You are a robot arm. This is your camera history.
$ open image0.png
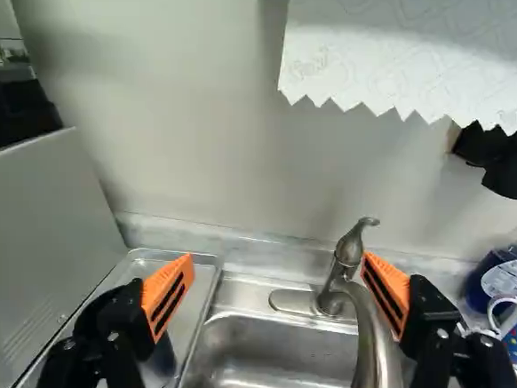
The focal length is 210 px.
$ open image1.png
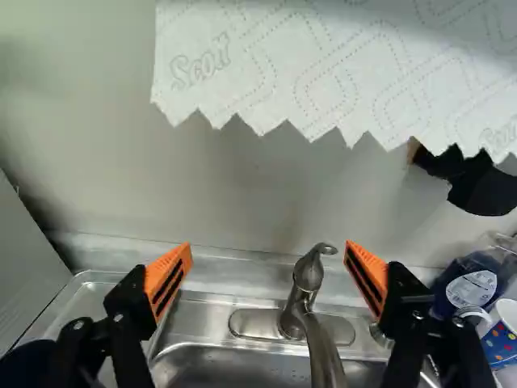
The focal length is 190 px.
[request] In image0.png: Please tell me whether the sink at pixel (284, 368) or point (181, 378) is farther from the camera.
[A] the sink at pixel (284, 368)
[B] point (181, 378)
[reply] [A]
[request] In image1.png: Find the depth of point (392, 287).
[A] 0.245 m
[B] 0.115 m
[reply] [B]
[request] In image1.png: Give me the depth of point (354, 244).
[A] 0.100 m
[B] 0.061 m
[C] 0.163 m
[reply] [C]
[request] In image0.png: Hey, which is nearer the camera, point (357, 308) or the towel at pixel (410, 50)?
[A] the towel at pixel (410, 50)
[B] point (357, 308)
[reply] [A]
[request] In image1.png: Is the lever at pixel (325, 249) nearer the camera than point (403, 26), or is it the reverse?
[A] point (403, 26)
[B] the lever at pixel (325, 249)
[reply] [A]
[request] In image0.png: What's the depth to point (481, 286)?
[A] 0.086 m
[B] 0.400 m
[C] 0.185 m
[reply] [B]
